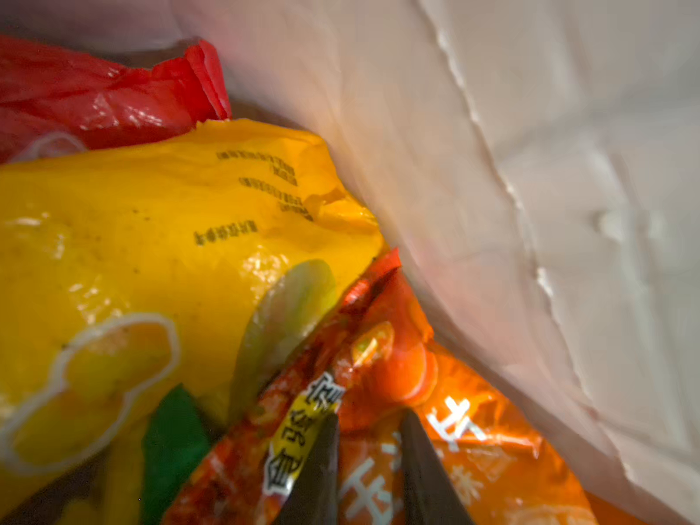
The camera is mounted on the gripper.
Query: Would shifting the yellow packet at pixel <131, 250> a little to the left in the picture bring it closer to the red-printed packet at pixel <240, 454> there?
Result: no
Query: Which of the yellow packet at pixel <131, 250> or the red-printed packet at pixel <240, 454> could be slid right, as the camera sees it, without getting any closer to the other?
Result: the red-printed packet
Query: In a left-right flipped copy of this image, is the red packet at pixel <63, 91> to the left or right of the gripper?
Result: right
